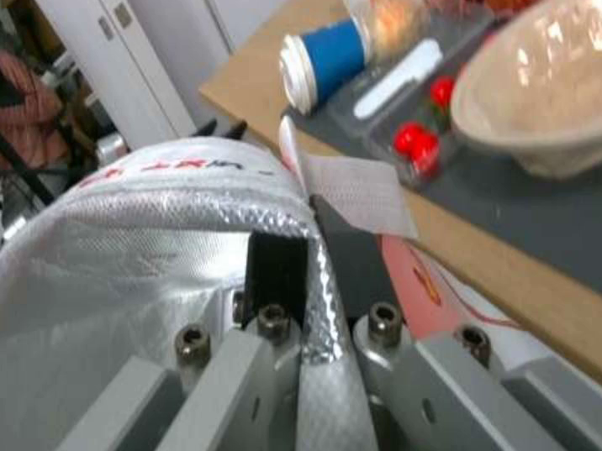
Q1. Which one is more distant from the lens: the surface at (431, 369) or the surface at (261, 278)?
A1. The surface at (261, 278) is more distant.

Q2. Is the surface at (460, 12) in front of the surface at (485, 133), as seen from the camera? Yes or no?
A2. no

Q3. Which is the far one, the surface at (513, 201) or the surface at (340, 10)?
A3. Looks like the surface at (340, 10).

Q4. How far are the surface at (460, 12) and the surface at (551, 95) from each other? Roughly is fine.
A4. It comes to 20 centimeters.

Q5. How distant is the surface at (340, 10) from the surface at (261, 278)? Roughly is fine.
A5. Estimated: 73 centimeters.

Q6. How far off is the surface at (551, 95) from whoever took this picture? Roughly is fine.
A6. Somewhere near 36 centimeters.

